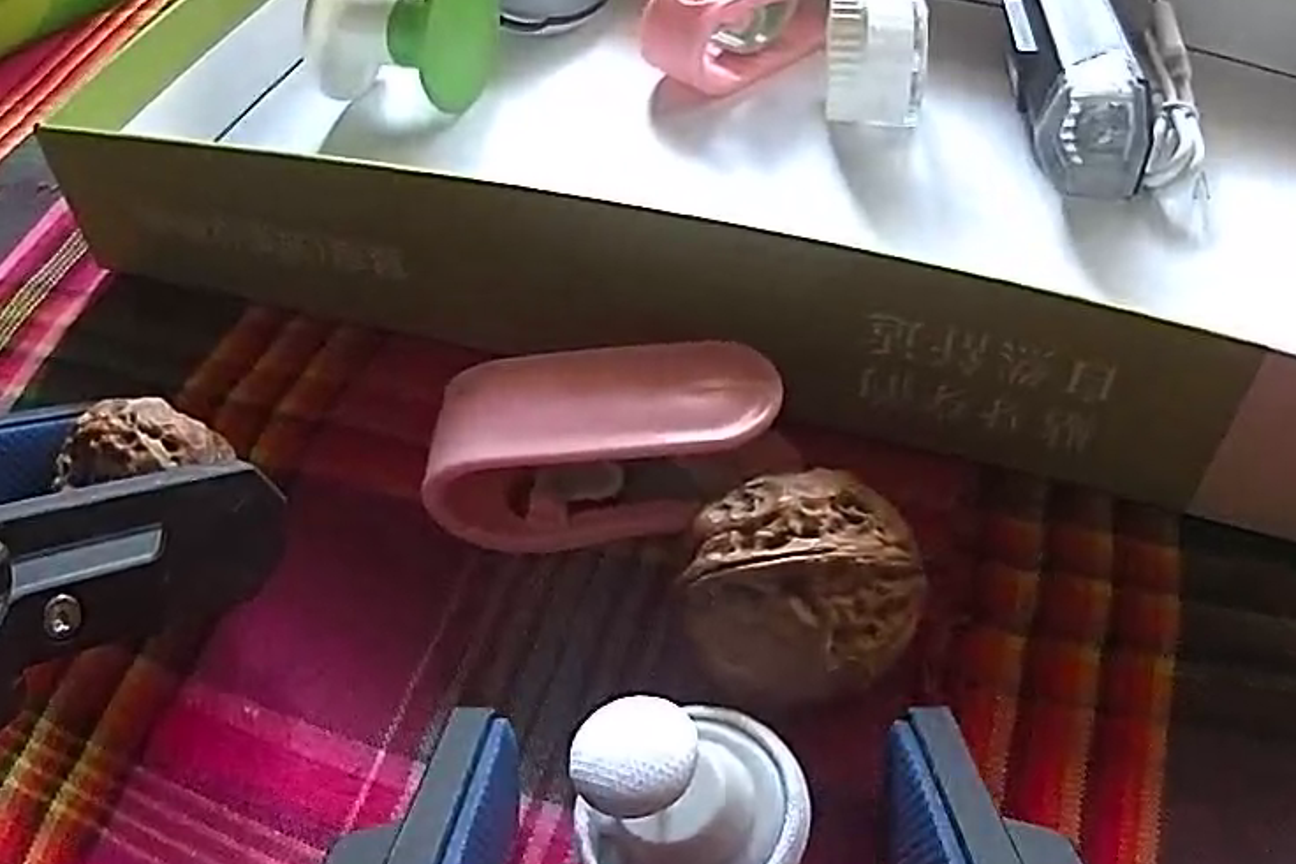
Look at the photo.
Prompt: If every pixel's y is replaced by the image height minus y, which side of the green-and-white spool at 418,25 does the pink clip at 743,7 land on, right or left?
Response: right

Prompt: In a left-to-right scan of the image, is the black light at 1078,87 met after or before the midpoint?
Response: after

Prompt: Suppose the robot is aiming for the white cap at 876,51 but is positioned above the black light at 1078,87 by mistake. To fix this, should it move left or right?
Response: left

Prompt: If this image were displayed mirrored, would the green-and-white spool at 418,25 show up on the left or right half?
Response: right

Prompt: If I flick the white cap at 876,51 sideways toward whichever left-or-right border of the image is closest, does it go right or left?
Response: right

